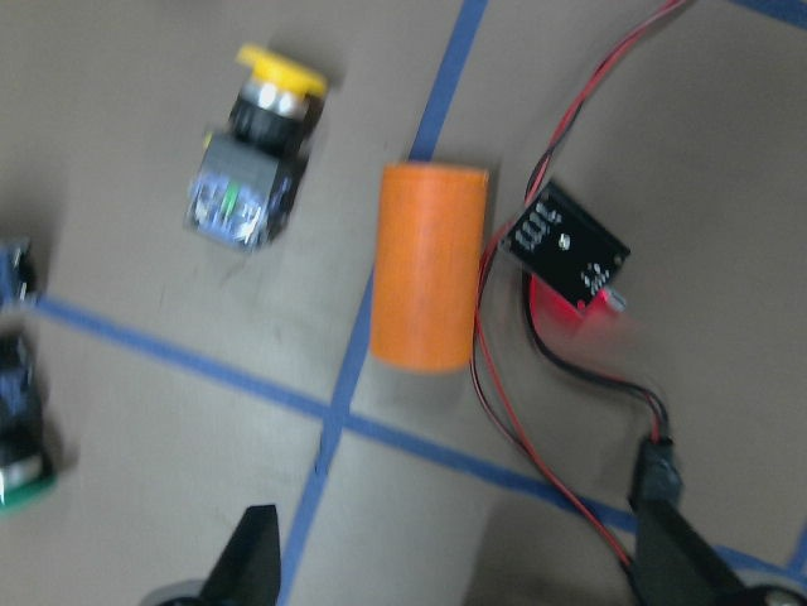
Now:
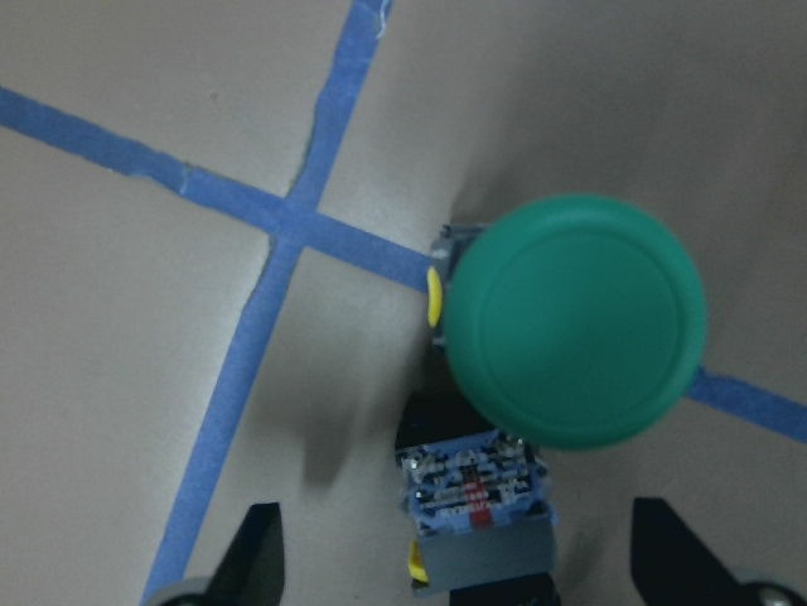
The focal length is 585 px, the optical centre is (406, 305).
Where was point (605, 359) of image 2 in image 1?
out of view
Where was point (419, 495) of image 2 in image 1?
out of view
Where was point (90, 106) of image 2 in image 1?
out of view
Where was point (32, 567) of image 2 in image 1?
out of view
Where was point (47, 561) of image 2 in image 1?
out of view
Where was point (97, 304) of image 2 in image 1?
out of view
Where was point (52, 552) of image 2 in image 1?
out of view
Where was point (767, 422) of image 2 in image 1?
[151, 351]
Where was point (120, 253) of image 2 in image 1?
out of view
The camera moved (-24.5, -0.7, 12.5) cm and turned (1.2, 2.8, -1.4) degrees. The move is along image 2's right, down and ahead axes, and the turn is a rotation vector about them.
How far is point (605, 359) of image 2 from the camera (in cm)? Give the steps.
In image 1: out of view, so can't triangulate
Depth ≈ 8.5 cm
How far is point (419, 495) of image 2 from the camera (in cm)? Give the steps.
In image 1: out of view, so can't triangulate
Depth ≈ 14.2 cm
